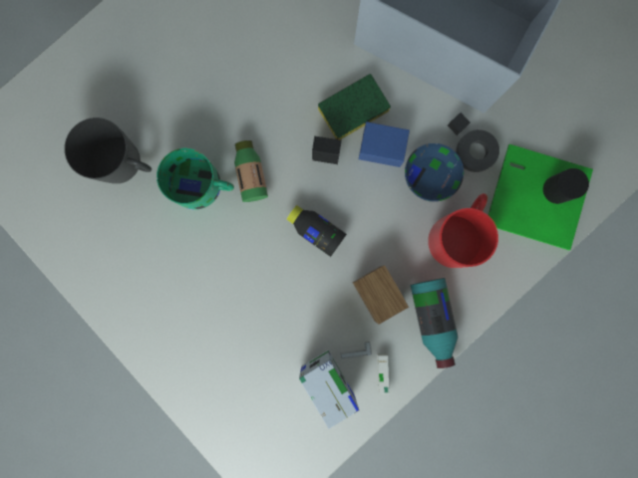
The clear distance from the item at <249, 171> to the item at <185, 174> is 0.009 m.
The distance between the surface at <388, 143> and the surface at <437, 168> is 0.102 m.
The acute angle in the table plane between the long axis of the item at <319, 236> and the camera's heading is 55°.
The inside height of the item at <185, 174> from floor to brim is 0.074 m.
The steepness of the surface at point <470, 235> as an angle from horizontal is 0°.
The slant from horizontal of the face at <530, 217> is 0°.
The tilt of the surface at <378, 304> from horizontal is 0°.
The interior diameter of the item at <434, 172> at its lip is 0.093 m.
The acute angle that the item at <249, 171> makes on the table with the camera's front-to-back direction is 12°.
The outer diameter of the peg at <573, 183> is 0.049 m.
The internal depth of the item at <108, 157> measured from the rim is 0.092 m.
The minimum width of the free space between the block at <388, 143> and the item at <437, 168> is 0.005 m.
